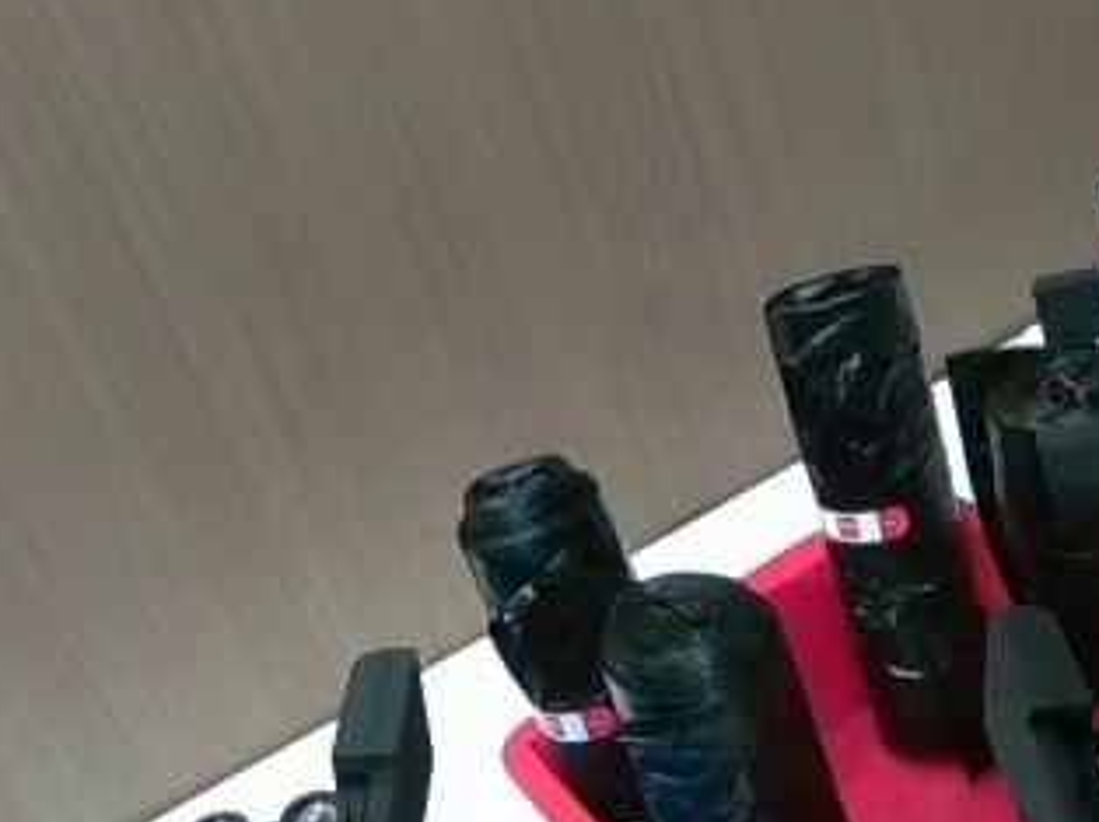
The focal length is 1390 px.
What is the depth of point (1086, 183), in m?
0.727
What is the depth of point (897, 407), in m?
0.431
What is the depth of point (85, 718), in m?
0.542
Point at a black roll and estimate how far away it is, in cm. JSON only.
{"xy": [719, 729], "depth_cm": 29.1}
